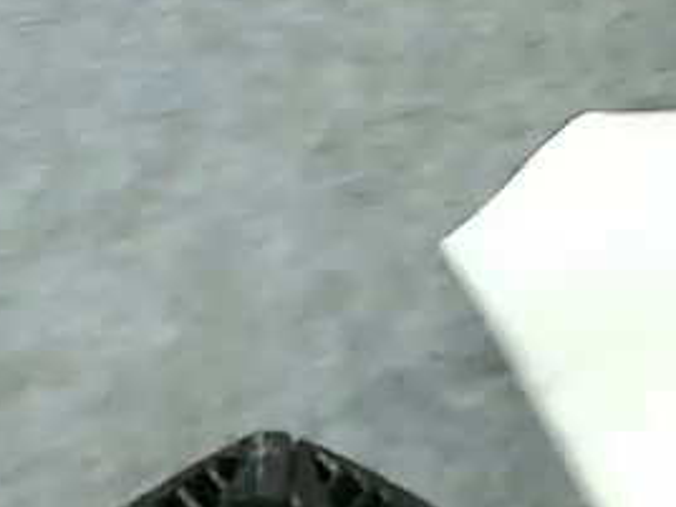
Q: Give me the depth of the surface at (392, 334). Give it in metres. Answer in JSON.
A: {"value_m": 0.293}
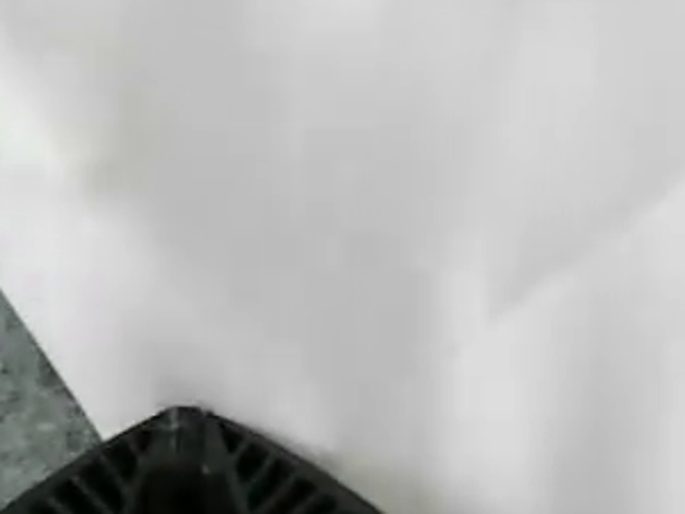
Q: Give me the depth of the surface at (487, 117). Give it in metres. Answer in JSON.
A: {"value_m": 0.137}
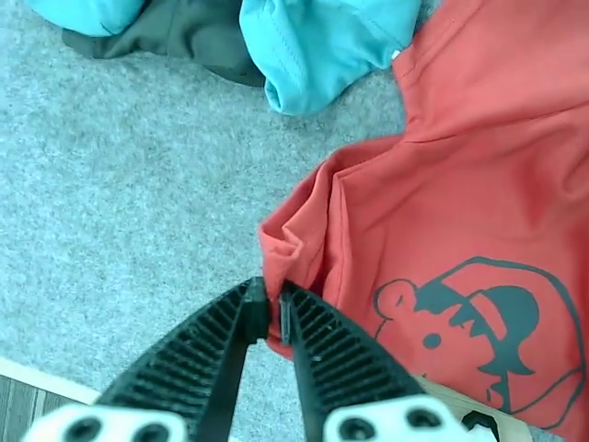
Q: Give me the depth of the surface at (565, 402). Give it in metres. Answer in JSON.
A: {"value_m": 0.224}
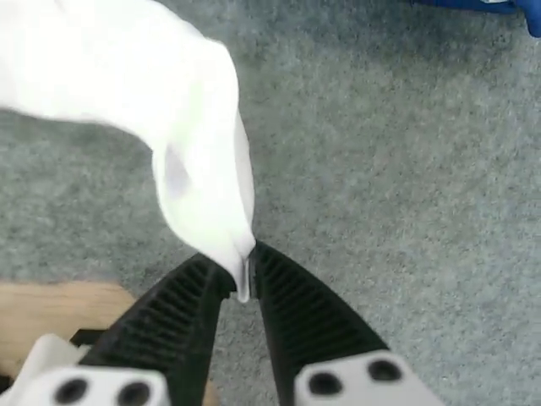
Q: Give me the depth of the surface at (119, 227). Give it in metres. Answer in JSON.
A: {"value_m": 0.165}
